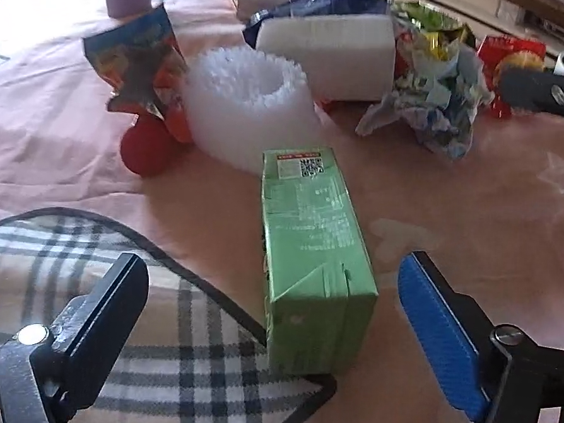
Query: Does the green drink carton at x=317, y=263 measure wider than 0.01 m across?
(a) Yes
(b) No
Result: a
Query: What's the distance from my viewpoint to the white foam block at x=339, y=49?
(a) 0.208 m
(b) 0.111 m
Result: a
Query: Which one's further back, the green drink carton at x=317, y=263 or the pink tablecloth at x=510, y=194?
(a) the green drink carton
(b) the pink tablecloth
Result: b
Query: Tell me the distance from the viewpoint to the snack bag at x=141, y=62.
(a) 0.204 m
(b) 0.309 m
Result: a
